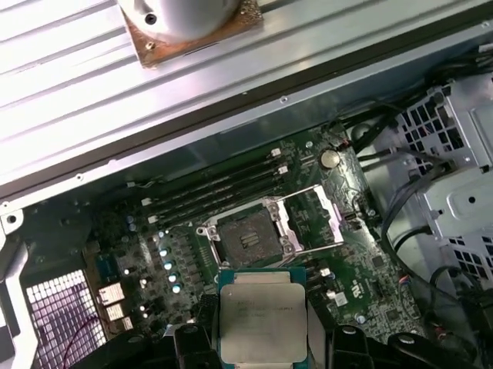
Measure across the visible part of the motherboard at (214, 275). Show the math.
Real size: about 29.4 cm
Endpoints: (106, 308), (377, 227)
Size in pixels = sqrt((377 - 106)^2 + (308 - 227)^2) = 283 px
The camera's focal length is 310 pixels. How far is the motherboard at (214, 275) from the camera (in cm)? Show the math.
Depth = focal length * real size / size in pixels = 310 * 29.4 / 283 = 32.2 cm
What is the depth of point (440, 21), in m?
0.191
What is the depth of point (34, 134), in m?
0.362
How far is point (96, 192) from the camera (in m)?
0.269
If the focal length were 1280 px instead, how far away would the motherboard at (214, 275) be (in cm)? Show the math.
Depth = focal length * real size / size in pixels = 1280 * 29.4 / 283 = 133.0 cm
